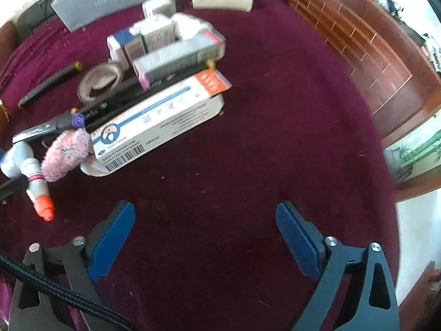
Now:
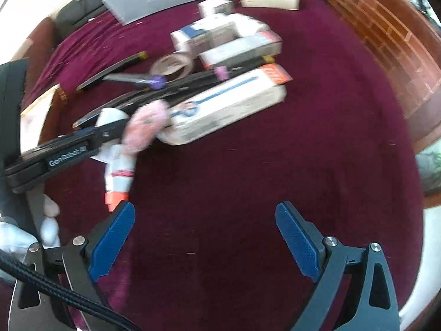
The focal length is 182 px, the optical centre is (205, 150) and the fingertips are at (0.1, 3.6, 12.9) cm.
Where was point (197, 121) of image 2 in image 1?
[118, 147]
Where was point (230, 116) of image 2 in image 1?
[158, 137]
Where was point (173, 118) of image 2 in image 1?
[94, 145]
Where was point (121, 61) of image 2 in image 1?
[58, 73]
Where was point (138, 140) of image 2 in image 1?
[54, 175]
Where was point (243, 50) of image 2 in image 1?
[180, 55]
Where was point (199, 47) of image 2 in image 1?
[134, 53]
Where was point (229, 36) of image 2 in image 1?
[170, 39]
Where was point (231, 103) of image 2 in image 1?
[156, 123]
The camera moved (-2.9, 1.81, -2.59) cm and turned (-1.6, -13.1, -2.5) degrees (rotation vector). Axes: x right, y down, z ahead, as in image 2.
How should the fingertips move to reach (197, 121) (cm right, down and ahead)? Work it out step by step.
Match in image 1: (118, 147)
Lens distortion: too large to triangulate
Depth by eye ≈ 17.1 cm
Right of the camera = (x - centre x) × depth / focal length = (197 - 205) × 17.1 / 182 = -0.8 cm
Down from the camera = (y - centre y) × depth / focal length = (121 - 150) × 17.1 / 182 = -2.7 cm
Offset = (right, down, depth) - fingertips = (-0.8, -2.7, 17.1) - (0.1, 3.6, 12.9) = (-0.9, -6.3, 4.2) cm
Between the fingers? no
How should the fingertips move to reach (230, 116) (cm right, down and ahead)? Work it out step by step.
Match in image 1: (158, 137)
Lens distortion: small
With the camera's turn undone = (158, 137) rotated by (1.6, 13.1, 2.5) degrees = (201, 131)
Disparity in x = 201 - 230 = -29 px
Pixels from centre = 201 - 205 = -4 px
Depth = (focal length × move right - pixels from centre × move ahead) / disparity = (182 × (-2.9) - (-4) × (-2.59)) / (-29) = (-527.8 - 10.36) / (-29) = -538.16 / (-29) = 18.6 cm
Right of the camera = (x - centre x) × depth / focal length = (230 - 205) × 18.6 / 182 = 2.6 cm
Down from the camera = (y - centre y) × depth / focal length = (116 - 150) × 18.6 / 182 = -3.5 cm
Offset = (right, down, depth) - fingertips = (2.6, -3.5, 18.6) - (0.1, 3.6, 12.9) = (2.5, -7.1, 5.7) cm
Between the fingers? no
